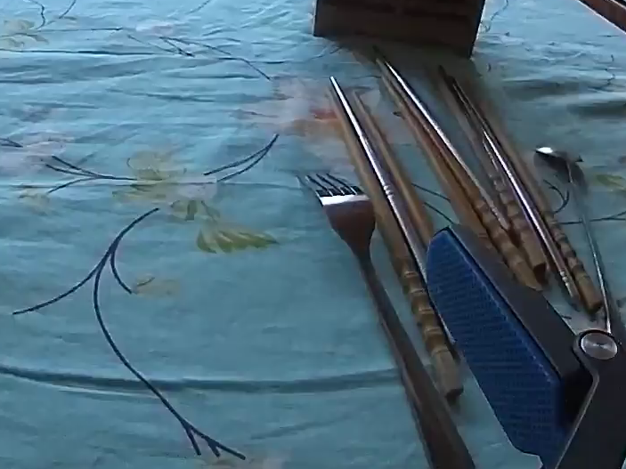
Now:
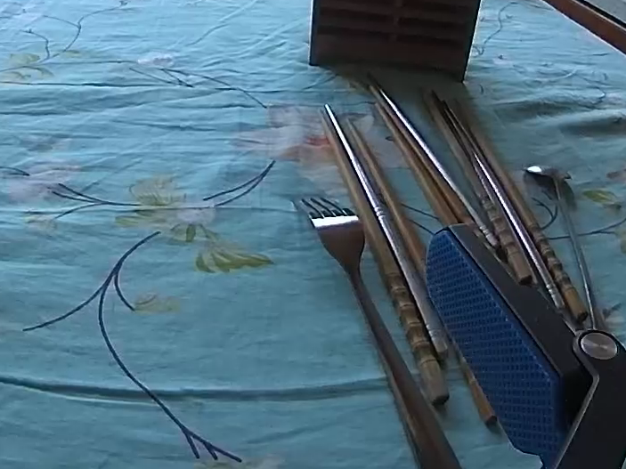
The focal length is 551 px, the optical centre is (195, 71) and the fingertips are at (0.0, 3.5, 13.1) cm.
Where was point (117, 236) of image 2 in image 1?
[114, 212]
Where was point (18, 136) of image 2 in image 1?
[10, 106]
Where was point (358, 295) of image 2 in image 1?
[367, 280]
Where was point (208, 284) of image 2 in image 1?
[211, 265]
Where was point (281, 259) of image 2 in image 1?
[287, 239]
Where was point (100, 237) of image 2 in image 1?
[96, 213]
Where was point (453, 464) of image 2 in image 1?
[466, 461]
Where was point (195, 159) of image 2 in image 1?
[196, 132]
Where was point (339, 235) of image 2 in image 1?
[347, 215]
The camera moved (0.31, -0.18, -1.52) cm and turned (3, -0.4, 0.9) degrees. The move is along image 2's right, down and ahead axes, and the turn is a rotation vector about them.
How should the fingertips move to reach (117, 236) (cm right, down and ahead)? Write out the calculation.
In image 1: (114, 212)
Lens distortion: small
Without the rotation = (114, 212) rotated by (-3, 0.4, -0.9) degrees = (119, 244)
Shift in y = 244 - 236 = 8 px, too small to triangulate
Estimated depth ≈ 25.3 cm
Right of the camera ≈ -3.8 cm
Down from the camera ≈ 7.9 cm
Offset = (right, down, depth) - fingertips = (-3.8, 7.9, 25.3) - (0.0, 3.5, 13.1) = (-3.8, 4.4, 12.2) cm
Between the fingers? no
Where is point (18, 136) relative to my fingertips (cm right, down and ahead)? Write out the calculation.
In image 1: (10, 106)
Lens distortion: small
Without the rotation = (10, 106) rotated by (-3, 0.4, -0.9) degrees = (14, 138)
Shift in x = 14 - 18 = -4 px, too small to triangulate
Estimated depth ≈ 33.3 cm
Right of the camera ≈ -11.2 cm
Down from the camera ≈ 4.1 cm
Offset = (right, down, depth) - fingertips = (-11.2, 4.1, 33.3) - (0.0, 3.5, 13.1) = (-11.2, 0.6, 20.2) cm
Between the fingers? no
